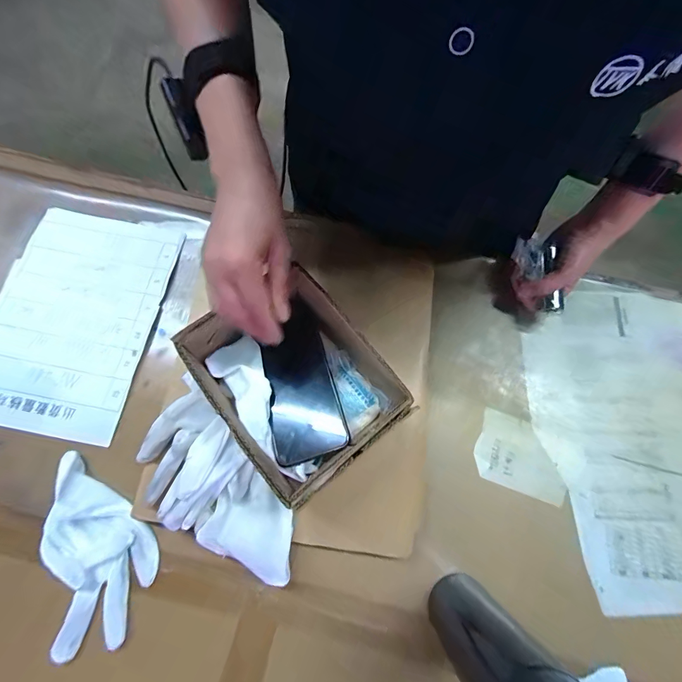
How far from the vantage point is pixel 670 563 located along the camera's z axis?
0.398m

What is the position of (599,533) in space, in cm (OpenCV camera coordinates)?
(29.7, 22.0, 40.9)

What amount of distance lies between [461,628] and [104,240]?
63.7 cm

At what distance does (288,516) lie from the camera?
1.239 feet

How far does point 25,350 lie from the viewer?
45.7 cm

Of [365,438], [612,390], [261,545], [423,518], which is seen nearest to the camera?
[365,438]

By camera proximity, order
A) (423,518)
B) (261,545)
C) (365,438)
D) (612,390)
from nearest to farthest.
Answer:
(365,438)
(261,545)
(423,518)
(612,390)

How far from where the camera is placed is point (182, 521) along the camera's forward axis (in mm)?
366

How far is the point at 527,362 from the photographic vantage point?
1.536 ft

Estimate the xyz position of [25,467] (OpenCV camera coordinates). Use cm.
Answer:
(-38.1, 15.3, 43.0)

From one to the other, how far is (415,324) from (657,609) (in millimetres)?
406

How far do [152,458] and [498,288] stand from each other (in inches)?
19.03

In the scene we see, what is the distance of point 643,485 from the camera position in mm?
423

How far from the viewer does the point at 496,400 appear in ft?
1.494

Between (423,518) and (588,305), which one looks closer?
(423,518)

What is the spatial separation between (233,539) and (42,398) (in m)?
0.301

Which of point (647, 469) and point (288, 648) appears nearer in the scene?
point (288, 648)

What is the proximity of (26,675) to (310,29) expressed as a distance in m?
0.810

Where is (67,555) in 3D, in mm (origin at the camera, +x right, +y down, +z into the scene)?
(-292, 230, 381)

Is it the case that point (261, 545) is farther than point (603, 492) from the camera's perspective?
No

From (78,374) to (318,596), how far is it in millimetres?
395

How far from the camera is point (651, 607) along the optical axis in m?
0.386

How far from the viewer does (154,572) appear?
1.266ft
